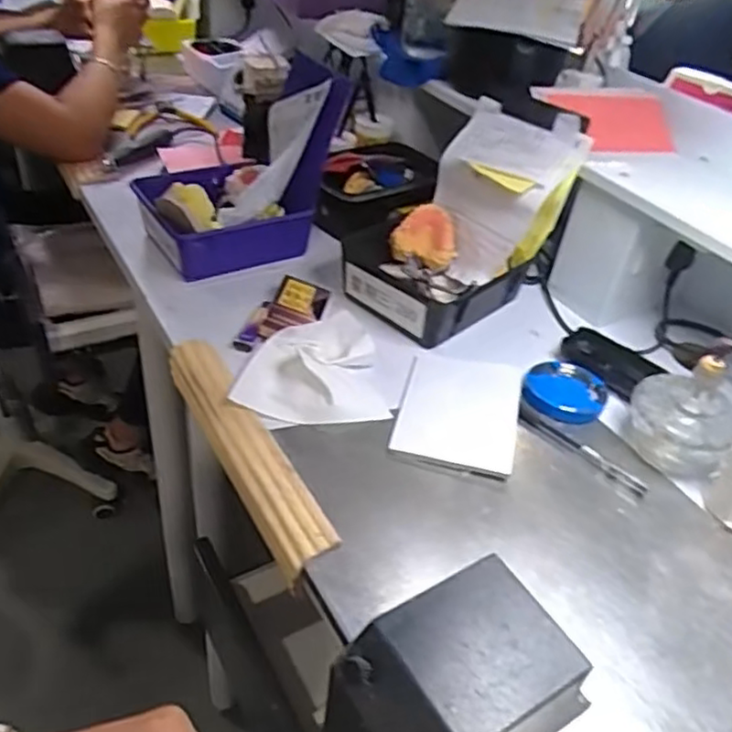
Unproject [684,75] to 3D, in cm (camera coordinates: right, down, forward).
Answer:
(46.5, -42.3, 97.5)

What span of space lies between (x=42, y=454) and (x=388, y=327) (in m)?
1.019

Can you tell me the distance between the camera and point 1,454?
1372 mm

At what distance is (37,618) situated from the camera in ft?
4.100

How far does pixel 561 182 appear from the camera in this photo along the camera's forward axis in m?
0.706

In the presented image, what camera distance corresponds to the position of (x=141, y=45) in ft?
3.806

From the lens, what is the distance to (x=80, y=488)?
140.5cm

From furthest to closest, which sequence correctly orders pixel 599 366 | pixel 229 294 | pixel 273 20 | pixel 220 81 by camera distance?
1. pixel 273 20
2. pixel 220 81
3. pixel 229 294
4. pixel 599 366

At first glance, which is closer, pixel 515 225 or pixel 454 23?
pixel 515 225

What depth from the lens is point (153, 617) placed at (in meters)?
1.241

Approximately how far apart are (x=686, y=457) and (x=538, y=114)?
39.0 centimetres

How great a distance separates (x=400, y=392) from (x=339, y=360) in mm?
72

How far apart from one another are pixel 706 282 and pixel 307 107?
0.494 meters

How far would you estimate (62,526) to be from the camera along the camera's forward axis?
1409 mm

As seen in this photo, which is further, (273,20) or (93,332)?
(273,20)

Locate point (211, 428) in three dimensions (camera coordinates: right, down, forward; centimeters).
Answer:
(-13.5, 5.5, 58.7)

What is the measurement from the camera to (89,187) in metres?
0.889

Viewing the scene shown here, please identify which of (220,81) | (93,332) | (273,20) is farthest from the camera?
(273,20)

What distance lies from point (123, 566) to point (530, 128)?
117.5 cm

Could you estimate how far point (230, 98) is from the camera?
43.76 inches

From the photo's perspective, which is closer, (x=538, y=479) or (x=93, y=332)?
(x=538, y=479)

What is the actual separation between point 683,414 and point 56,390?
4.066 feet

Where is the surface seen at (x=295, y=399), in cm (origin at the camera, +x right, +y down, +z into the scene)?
(-6.5, 3.1, 61.5)
